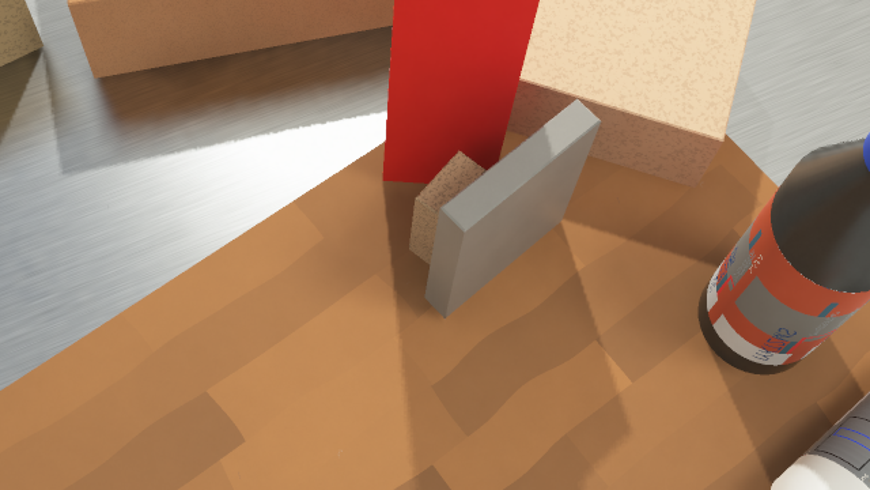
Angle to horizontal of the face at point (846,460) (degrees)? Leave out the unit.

35

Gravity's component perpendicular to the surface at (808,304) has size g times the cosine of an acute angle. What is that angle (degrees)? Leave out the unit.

90

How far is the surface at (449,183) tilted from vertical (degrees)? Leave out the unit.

90

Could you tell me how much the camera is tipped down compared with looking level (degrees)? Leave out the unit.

65

